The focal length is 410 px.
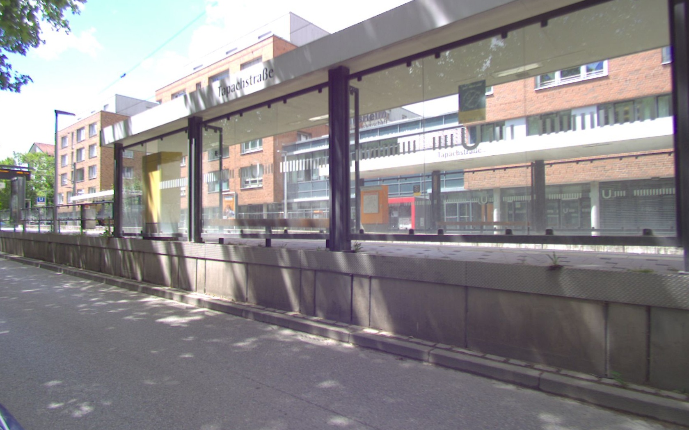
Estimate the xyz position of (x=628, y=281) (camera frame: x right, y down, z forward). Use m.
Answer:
(2.26, 0.51, 3.40)

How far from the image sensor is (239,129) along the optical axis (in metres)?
8.60

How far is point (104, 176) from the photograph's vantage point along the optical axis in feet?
167

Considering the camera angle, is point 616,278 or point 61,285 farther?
point 61,285

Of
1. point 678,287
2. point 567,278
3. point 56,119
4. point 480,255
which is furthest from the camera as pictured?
point 56,119

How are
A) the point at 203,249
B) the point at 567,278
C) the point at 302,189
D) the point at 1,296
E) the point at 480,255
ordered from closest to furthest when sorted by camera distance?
1. the point at 567,278
2. the point at 480,255
3. the point at 203,249
4. the point at 1,296
5. the point at 302,189

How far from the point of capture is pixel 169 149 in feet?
35.4

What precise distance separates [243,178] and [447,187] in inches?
140

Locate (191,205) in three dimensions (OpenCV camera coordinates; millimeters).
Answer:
(-2916, -165, 7646)

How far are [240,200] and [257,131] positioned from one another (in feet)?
8.72

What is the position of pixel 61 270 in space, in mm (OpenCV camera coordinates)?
(-7782, 1480, 10845)

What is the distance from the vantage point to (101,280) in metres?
9.09

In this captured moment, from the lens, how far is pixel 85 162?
5394 centimetres

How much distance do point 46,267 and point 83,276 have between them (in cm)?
309

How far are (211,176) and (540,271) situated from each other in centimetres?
557

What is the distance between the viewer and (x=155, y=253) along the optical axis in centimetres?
825

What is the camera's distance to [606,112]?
3639 millimetres

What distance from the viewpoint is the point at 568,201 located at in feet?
12.6

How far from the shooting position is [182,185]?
804 centimetres

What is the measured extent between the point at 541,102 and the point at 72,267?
1234 centimetres

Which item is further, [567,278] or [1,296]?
[1,296]

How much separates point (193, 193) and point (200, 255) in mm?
1162

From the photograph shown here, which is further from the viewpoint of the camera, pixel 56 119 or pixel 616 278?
pixel 56 119
